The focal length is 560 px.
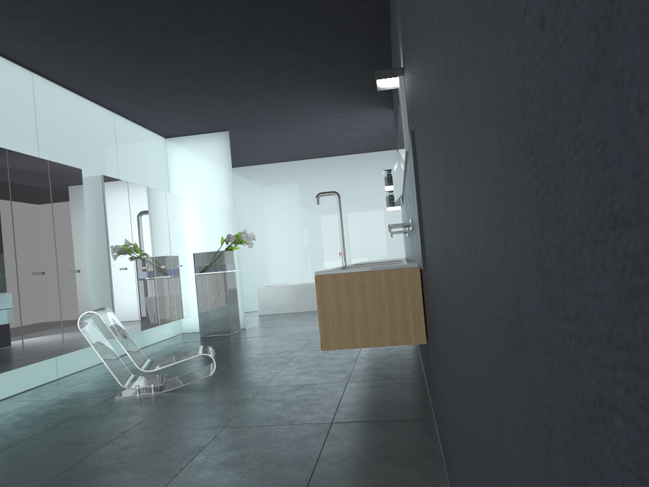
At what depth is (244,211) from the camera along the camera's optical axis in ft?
47.8

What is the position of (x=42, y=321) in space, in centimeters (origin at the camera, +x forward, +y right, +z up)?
(602, -303, -71)

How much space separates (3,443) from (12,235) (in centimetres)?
229

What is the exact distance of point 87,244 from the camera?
7034mm

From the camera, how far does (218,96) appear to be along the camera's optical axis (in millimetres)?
8526

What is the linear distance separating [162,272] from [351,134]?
5144 mm

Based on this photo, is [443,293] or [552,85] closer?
[552,85]

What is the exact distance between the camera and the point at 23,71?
6725mm

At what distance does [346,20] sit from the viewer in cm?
623

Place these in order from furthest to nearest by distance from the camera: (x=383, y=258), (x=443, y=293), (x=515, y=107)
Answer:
(x=383, y=258) → (x=443, y=293) → (x=515, y=107)

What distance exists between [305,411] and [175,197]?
21.6 ft

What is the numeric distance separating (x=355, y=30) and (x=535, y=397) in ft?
21.2

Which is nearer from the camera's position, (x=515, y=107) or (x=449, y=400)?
(x=515, y=107)

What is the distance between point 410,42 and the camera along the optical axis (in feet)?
9.07

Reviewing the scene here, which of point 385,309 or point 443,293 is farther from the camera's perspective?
point 385,309

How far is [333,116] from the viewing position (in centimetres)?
1033

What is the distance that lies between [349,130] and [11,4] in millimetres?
7214

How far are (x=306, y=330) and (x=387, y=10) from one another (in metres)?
5.34

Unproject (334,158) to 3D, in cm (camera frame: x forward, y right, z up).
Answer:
(1426, 27, 246)

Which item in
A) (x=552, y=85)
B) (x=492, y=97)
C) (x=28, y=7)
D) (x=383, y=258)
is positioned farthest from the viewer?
(x=383, y=258)

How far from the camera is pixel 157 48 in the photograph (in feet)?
21.5

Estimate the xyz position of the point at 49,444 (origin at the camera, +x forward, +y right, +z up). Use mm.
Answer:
(4100, -2005, -1374)

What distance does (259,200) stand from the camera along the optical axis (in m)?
14.5
